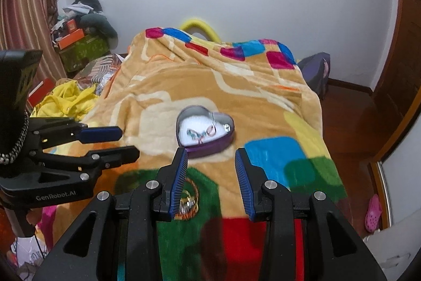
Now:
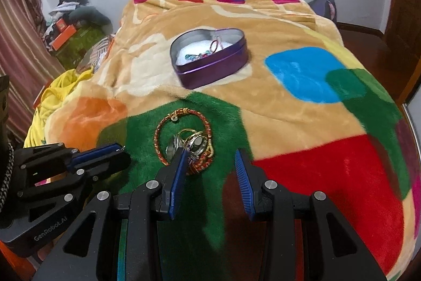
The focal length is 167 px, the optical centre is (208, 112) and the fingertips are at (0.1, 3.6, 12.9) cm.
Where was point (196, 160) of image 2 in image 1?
[187, 211]
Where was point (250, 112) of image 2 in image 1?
[224, 189]
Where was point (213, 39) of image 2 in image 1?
[210, 122]
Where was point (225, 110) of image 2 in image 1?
[209, 184]
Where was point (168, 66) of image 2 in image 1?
[171, 131]
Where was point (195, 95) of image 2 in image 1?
[191, 169]
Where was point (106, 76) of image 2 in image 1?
[117, 121]
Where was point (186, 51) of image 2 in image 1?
[188, 124]
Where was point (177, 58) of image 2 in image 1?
[180, 128]
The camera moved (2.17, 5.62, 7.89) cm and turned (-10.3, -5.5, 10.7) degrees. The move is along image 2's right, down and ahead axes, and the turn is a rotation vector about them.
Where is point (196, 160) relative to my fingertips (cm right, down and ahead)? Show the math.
Same point in image 1: (187, 211)
Lens distortion: large, but it has little effect on this depth
Without the rotation = (187, 211) rotated by (10.3, 5.5, -10.7) degrees = (219, 174)
Parallax in x = 219 − 196 = 23 px
Pixels from centre = 219 − 208 = 11 px
Depth = (focal length × move right − pixels from centre × move ahead) / parallax = (167 × 2.17 − 11 × 7.89) / 23 = (362.39 − 86.79) / 23 = 275.6 / 23 = 12.0 cm
Right of the camera ≈ -0.9 cm
Down from the camera ≈ 3.6 cm
From the fingertips = (right, down, depth) − fingertips = (-0.9, 3.6, 12.0) − (0.1, 3.6, 12.9) = (-1.0, 0.0, -0.9) cm
Between the fingers? yes
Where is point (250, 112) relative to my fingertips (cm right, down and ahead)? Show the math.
Same point in image 1: (224, 189)
Lens distortion: too large to triangulate
Depth ≈ 13.2 cm
Right of the camera = (x − centre x) × depth / focal length = (250 − 208) × 13.2 / 167 = 3.3 cm
Down from the camera = (y − centre y) × depth / focal length = (112 − 112) × 13.2 / 167 = 0.0 cm
From the fingertips = (right, down, depth) − fingertips = (3.3, 0.0, 13.2) − (0.1, 3.6, 12.9) = (3.2, -3.6, 0.3) cm
Between the fingers? no
